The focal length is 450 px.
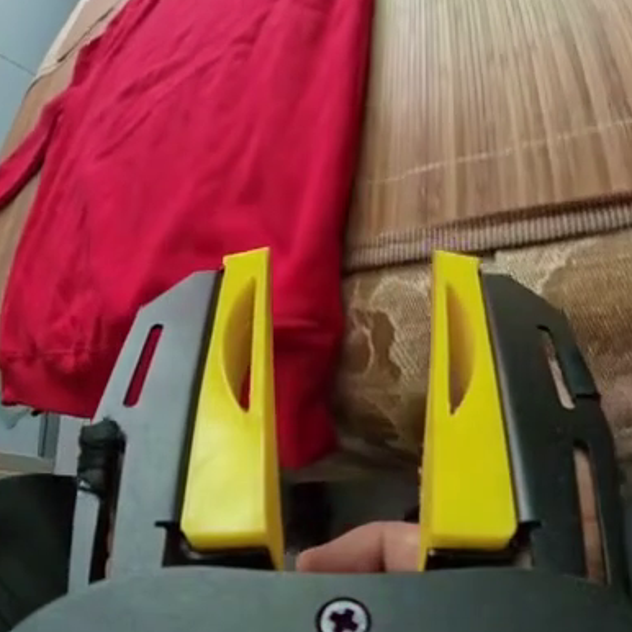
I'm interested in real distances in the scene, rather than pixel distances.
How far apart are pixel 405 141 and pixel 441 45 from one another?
0.075 meters

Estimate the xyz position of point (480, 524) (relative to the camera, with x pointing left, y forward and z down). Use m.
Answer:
(-0.024, 0.062, 0.032)

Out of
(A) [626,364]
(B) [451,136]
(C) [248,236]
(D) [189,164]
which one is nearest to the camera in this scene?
(A) [626,364]

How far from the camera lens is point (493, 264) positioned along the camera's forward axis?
191 mm

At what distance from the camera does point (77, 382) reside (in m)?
0.416

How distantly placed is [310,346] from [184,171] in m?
0.229

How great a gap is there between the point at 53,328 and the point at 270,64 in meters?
0.364

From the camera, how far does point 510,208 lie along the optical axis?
18.9 centimetres

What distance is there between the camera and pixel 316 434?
23.0 cm

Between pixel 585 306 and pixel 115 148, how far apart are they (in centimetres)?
53.4

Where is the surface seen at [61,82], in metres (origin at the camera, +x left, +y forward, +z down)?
(0.668, 0.974, -0.580)

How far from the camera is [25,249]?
62.2 cm

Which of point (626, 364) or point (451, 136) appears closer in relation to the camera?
point (626, 364)

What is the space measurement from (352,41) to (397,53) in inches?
1.28

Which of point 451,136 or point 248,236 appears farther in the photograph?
point 248,236

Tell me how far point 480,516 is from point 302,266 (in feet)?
0.596

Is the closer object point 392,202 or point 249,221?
point 392,202

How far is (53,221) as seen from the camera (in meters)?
0.585

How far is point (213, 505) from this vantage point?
68 millimetres

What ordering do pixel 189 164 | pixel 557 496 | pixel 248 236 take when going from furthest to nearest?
pixel 189 164 → pixel 248 236 → pixel 557 496

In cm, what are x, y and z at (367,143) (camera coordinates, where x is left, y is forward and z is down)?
(-3.0, 25.7, -10.3)

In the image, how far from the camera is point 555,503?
2.49 inches

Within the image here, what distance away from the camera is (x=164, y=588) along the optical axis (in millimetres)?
52
